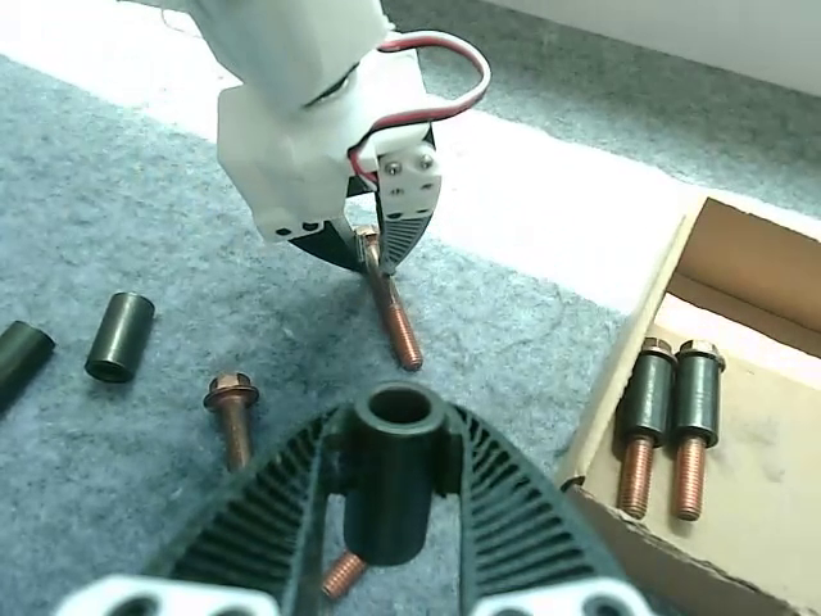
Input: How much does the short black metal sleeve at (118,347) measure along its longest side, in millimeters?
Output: around 37 millimeters
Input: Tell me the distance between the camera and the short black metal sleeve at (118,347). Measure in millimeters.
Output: around 228 millimeters
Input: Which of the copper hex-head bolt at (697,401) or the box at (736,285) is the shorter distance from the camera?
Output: the copper hex-head bolt
